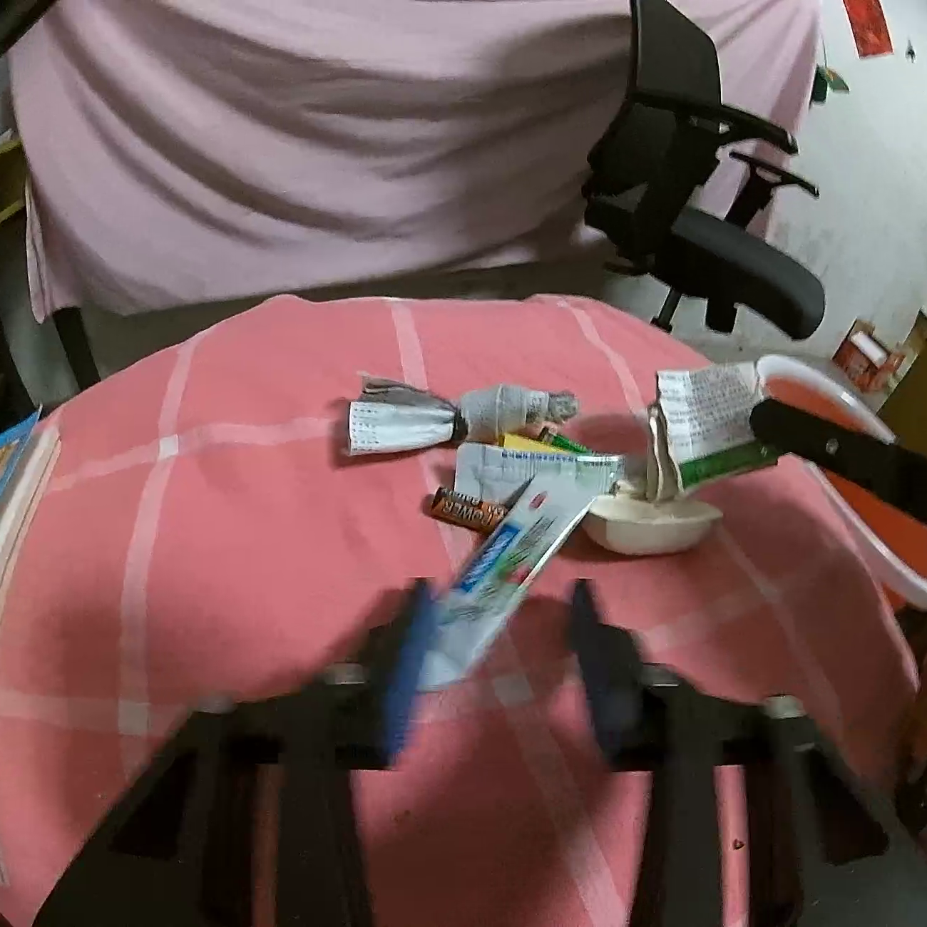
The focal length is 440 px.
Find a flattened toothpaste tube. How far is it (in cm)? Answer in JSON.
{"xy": [517, 564], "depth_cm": 12.2}
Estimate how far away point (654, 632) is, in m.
0.12
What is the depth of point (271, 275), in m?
0.70
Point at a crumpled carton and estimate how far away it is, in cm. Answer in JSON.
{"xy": [702, 428], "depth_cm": 14.8}
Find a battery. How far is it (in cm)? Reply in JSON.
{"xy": [467, 510], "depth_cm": 14.1}
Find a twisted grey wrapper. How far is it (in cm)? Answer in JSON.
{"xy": [424, 421], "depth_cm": 14.9}
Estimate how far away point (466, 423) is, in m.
0.15
